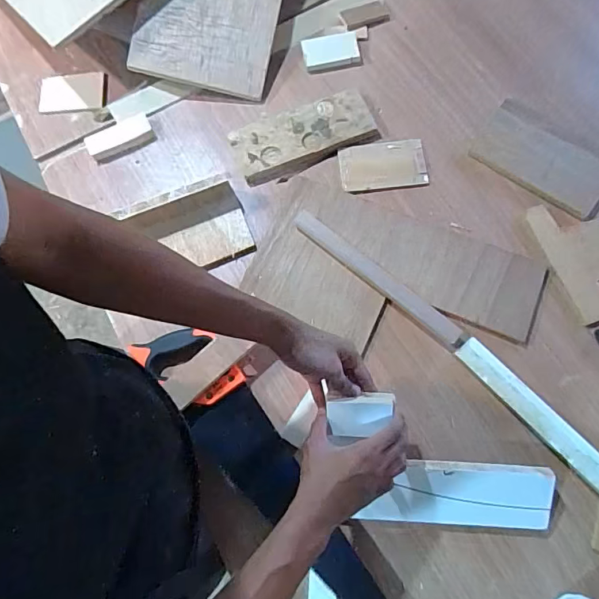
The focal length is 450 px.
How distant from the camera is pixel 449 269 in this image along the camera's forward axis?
67.9 centimetres

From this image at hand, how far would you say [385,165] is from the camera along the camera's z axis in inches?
29.26

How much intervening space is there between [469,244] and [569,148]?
0.805ft

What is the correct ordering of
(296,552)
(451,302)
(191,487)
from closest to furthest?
(296,552)
(191,487)
(451,302)

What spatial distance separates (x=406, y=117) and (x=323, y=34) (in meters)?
0.23

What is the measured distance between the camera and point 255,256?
713 mm

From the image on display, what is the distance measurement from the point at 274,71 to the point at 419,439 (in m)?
0.68

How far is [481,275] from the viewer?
0.68 m

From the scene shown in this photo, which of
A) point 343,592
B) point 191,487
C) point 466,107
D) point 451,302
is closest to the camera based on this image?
point 191,487

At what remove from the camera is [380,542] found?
0.58m

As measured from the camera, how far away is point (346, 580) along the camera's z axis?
56.0cm

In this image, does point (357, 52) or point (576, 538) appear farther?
point (357, 52)

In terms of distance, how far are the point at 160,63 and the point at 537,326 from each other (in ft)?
2.48

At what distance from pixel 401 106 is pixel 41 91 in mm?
648

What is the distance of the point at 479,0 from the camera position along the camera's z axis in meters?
0.84

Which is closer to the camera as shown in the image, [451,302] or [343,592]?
[343,592]

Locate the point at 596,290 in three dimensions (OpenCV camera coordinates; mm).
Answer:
(446, -13, 651)

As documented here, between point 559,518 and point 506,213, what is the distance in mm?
445

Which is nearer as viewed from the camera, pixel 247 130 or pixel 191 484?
pixel 191 484

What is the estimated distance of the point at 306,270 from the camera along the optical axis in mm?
701

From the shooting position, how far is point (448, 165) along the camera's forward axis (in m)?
0.74

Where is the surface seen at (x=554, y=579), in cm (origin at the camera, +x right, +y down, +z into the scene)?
(32.5, 35.5, 54.5)

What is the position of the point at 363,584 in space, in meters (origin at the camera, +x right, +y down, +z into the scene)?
(0.083, 0.364, 0.560)
